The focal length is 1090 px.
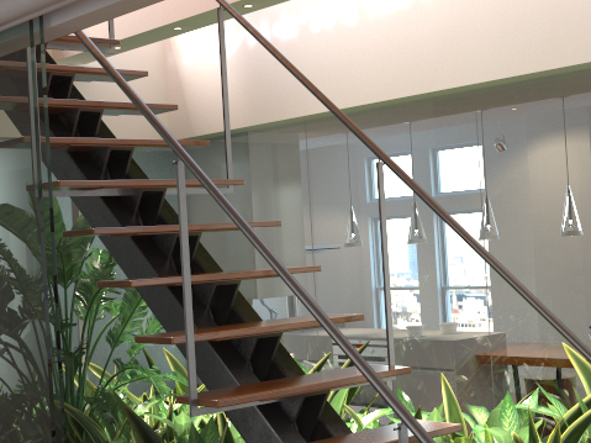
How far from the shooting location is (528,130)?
487cm

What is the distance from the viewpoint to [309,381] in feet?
10.7

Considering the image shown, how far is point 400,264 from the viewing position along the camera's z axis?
5497 millimetres

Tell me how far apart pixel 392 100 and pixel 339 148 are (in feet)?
1.82

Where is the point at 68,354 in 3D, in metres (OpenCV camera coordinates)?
(-0.96, 0.57, 4.66)

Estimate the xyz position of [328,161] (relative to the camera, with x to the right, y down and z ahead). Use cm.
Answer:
(18, -32, 587)

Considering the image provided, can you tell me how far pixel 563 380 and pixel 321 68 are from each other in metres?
2.03

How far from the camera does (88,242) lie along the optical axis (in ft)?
17.3

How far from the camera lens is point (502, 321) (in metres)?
5.02

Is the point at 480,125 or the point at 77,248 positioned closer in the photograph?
the point at 77,248

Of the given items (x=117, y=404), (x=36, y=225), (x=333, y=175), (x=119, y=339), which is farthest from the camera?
(x=333, y=175)

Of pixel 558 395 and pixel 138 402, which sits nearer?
pixel 558 395

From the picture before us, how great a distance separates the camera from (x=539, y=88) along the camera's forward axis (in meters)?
4.82

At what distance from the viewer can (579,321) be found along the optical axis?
15.4ft

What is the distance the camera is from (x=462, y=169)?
517 centimetres

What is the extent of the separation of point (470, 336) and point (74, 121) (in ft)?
7.08

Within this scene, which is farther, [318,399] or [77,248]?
[77,248]

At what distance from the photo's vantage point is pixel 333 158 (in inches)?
230

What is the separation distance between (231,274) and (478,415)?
177 centimetres

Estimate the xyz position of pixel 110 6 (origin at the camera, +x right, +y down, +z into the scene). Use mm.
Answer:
(-503, -584, 2988)

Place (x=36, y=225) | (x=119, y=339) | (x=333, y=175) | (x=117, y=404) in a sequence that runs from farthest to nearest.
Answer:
(x=333, y=175)
(x=119, y=339)
(x=117, y=404)
(x=36, y=225)

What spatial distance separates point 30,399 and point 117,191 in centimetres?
88

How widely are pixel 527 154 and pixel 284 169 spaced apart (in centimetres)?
168
